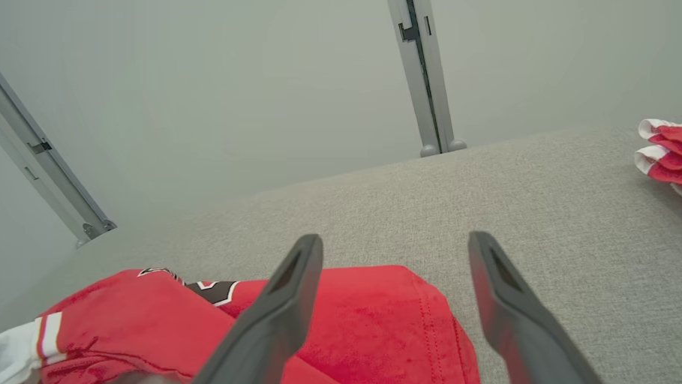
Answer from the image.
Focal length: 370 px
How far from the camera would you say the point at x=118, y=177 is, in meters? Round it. Approximately 1.10 m.
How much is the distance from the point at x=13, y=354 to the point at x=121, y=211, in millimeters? Approximately 992 mm.
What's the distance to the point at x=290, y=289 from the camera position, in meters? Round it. Approximately 0.08 m.
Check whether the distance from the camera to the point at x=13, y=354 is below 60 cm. Yes.
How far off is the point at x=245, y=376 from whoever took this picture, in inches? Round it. Approximately 3 in.
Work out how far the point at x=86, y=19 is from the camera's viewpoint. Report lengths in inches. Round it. Approximately 35 in.
